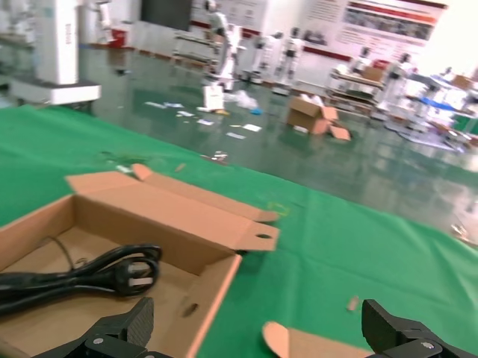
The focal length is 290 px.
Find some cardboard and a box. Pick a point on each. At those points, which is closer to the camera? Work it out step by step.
Cardboard: at (287, 342), depth: about 32.0 cm
Box: at (314, 117), depth: about 397.5 cm
Comparison: 32.0 < 397.5
Closer: cardboard
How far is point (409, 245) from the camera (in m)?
0.568
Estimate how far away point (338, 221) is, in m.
0.598
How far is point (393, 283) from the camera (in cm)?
45.9
